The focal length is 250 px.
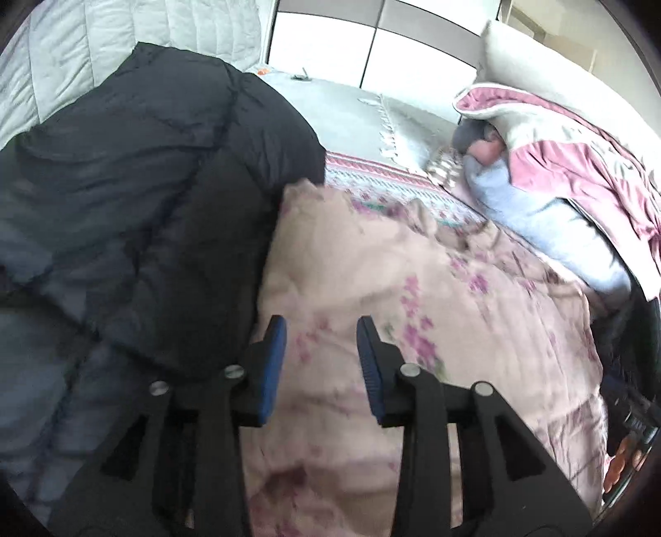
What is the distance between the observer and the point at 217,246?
5.64 inches

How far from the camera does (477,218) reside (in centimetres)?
39.2

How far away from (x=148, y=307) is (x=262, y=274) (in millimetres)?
83

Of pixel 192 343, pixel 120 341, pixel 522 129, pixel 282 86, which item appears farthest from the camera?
pixel 282 86

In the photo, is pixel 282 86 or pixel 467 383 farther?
pixel 282 86

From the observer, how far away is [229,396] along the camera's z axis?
0.06 m

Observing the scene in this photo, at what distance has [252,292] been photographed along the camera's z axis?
0.526 feet

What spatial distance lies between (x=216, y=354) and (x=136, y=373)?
0.05 m

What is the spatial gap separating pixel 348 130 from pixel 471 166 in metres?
0.30

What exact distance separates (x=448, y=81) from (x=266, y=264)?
203.0 cm

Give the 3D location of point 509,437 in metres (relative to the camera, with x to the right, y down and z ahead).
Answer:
(0.051, 0.048, 0.043)

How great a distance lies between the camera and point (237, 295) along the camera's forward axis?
15.0cm

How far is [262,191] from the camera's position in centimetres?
18.1

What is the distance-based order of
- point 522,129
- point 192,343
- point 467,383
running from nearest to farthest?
point 192,343 → point 467,383 → point 522,129

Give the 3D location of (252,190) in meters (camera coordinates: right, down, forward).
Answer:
(-0.053, -0.054, 0.173)

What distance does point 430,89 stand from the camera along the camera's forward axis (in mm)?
1444

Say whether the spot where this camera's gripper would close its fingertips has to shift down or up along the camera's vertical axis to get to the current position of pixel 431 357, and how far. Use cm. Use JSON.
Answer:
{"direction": "down", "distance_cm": 3.3}

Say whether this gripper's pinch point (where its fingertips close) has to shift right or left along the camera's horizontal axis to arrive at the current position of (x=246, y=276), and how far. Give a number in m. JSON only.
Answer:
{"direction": "left", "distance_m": 0.051}

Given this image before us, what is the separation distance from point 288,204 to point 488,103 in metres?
0.45

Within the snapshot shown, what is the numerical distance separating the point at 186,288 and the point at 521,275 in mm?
390

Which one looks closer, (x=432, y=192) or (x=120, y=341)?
(x=120, y=341)

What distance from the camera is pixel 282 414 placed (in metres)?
0.12

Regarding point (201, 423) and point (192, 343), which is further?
point (192, 343)

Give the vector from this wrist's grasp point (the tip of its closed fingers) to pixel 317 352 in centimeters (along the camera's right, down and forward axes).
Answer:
(-0.4, 1.8, 1.7)

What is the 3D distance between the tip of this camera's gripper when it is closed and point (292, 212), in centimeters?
9.7

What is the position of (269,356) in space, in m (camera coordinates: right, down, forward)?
(-0.020, 0.033, 0.085)

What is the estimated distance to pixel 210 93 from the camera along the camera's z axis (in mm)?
166
